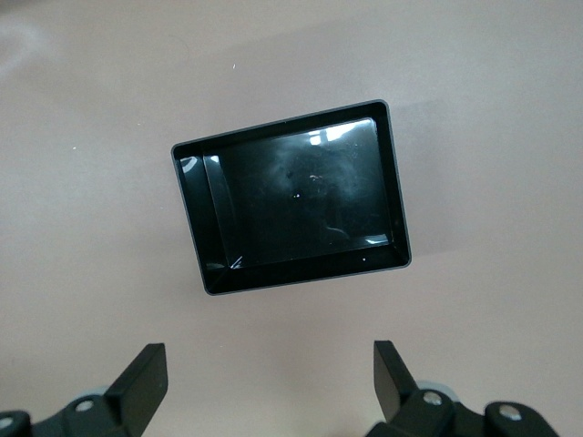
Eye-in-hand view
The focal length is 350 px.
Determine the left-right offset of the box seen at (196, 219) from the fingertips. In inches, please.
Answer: left: 5 inches
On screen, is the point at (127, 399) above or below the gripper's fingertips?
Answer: below
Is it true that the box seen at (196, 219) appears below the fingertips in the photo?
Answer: no
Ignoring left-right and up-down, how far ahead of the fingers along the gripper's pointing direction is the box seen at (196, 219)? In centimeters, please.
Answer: 40 centimeters
